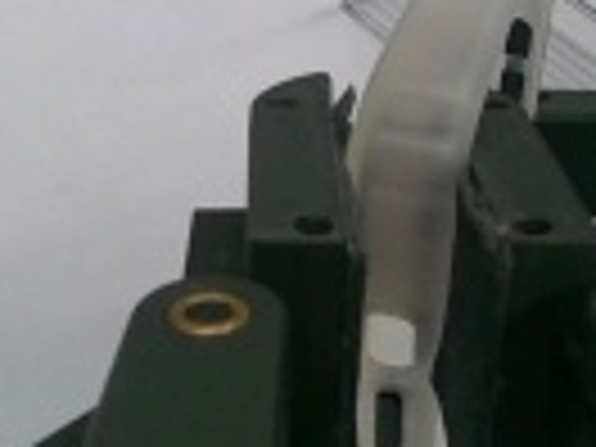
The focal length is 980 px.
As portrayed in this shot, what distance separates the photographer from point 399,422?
98 millimetres

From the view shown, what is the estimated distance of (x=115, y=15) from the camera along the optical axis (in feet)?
1.34

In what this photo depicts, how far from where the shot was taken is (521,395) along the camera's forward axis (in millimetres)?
77

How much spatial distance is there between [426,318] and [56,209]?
9.95 inches

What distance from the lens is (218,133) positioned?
372 millimetres

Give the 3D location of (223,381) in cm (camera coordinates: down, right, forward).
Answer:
(1.0, -0.5, 6.6)

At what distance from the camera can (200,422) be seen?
0.204 ft

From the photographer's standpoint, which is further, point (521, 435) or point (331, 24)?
point (331, 24)

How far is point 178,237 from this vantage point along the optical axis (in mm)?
331

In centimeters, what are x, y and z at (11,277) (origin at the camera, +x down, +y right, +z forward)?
(1.6, -8.8, 30.4)

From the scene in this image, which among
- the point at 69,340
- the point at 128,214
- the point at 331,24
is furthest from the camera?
the point at 331,24

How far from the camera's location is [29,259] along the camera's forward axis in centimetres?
31.0

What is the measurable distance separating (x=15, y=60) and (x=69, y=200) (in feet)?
0.26

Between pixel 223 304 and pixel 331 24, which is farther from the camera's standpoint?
pixel 331 24

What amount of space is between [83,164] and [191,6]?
0.12 m

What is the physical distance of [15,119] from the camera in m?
0.35

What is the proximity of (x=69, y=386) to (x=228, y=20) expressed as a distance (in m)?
0.20
